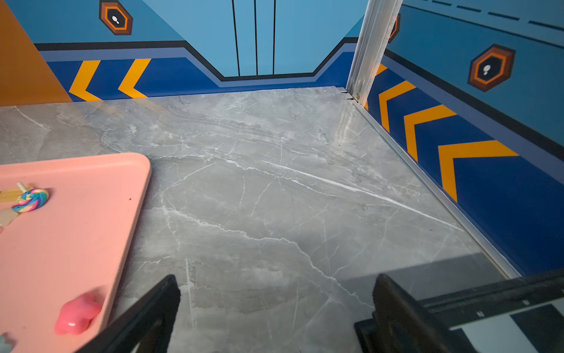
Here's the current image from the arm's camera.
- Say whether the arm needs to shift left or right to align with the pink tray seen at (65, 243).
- left
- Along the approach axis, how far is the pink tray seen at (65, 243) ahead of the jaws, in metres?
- ~0.069 m
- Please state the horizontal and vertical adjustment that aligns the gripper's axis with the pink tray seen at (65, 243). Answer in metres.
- 0.191 m to the left; 0.046 m down
